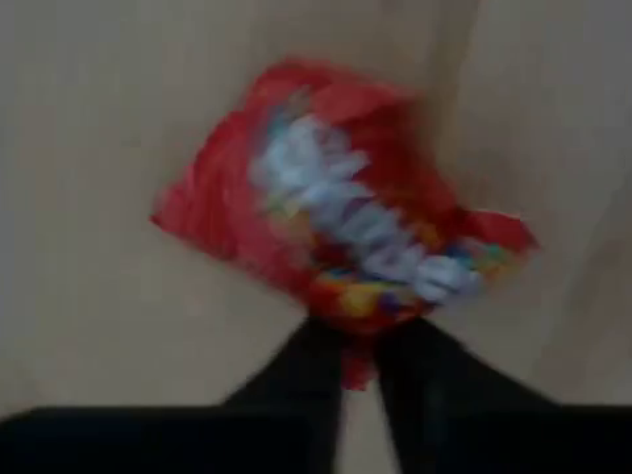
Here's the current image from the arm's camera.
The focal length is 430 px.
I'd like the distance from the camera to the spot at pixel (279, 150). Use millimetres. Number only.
81
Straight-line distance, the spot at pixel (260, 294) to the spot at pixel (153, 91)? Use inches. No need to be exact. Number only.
2
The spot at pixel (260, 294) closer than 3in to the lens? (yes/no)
no
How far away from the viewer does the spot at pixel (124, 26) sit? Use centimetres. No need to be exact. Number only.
9
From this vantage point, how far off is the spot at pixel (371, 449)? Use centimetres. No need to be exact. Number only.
13
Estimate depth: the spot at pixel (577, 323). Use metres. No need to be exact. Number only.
0.11
